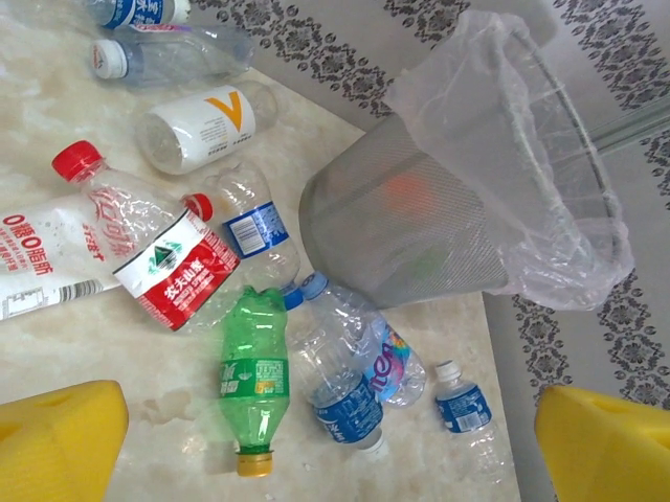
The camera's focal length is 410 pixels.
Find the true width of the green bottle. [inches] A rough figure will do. 2 in
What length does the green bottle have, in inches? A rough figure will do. 6 in
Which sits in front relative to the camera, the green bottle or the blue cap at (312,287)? the green bottle
